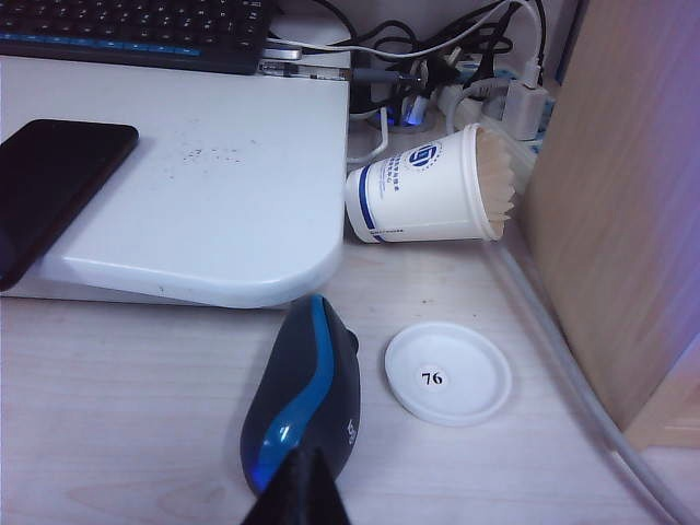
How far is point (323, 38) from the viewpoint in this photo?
512mm

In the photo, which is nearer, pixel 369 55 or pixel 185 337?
pixel 185 337

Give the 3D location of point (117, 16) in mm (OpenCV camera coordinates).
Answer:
(-214, -219, 448)

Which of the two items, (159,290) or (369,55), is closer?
(159,290)

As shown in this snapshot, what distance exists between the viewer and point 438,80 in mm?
525

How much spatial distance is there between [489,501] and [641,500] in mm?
72

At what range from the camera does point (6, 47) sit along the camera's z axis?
43.4cm

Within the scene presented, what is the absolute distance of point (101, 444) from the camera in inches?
9.19

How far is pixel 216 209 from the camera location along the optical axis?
0.955ft

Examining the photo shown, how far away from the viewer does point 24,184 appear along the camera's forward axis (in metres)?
0.277

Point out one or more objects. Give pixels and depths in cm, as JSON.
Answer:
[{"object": "phone", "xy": [49, 186], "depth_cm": 27.7}]

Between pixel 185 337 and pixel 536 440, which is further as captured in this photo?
pixel 185 337

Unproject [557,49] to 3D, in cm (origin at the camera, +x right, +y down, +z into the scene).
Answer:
(24.1, -25.3, 60.0)

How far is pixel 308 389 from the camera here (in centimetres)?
20.2

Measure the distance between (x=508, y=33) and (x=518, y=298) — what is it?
34.7cm

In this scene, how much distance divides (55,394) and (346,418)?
0.503 feet

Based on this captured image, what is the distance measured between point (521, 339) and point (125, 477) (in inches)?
8.81

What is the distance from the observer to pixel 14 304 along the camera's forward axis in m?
0.292
